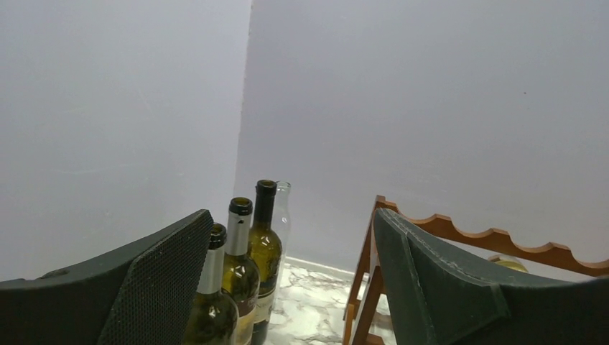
Input: i need the depth for the wine bottle at (242, 274)
Roughly is fine. Spell it out.
Output: three hundred eighty-seven millimetres
Input: Tell me the gap between the fingertips and the dark bottle at (265, 248). Roughly is fine. Spell it out.
Output: three hundred twenty-five millimetres
Input: Whether the wine bottle at (242, 274) is to the gripper's right.
Output: no
